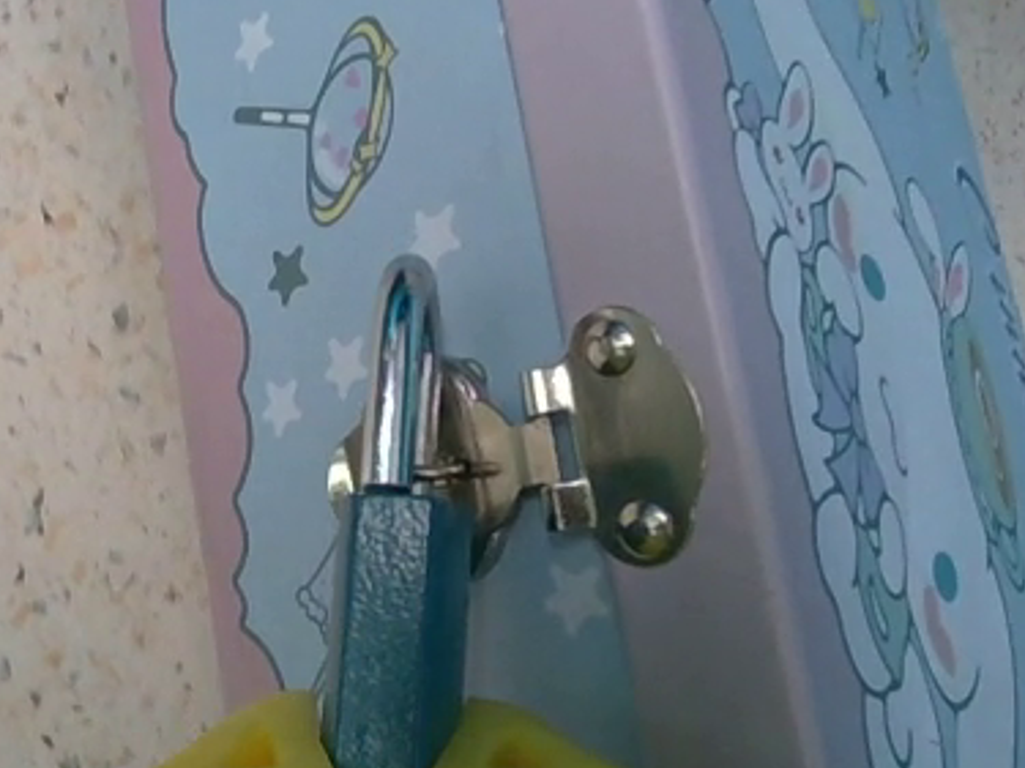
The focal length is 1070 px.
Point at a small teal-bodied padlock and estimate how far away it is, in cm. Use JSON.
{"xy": [400, 619], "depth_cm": 8.1}
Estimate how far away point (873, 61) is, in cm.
14.7
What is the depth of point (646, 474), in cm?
9.4
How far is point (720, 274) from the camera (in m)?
0.094
